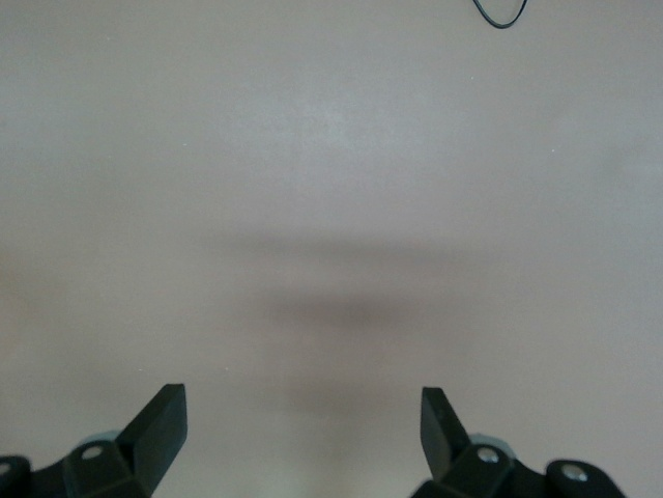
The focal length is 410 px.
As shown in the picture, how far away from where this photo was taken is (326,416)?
62.5 centimetres

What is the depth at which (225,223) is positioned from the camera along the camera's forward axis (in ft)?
1.868

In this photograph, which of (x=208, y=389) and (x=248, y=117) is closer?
(x=248, y=117)

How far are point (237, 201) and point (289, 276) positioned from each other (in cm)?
12.7

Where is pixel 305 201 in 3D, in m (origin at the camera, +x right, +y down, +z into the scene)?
(-0.045, -0.060, 0.564)

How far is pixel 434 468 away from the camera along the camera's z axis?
0.124 m

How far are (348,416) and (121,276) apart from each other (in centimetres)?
39.0

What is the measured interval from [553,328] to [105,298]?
0.647 m

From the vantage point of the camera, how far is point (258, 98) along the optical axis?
538mm

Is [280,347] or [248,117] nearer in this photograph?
[248,117]

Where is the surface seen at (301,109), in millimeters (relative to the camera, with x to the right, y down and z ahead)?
(-47, -179, 539)

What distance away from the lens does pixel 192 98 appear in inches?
21.20

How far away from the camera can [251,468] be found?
0.637 meters

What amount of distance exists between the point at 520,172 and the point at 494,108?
0.093m

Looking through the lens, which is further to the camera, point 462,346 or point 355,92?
point 462,346

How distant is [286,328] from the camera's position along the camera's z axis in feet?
1.966

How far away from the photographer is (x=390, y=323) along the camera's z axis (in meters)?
0.601

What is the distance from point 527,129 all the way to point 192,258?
490 mm

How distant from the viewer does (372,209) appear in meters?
0.567

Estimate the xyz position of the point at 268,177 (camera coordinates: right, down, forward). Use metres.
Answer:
(-0.093, -0.092, 0.557)

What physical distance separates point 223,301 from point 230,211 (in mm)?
131
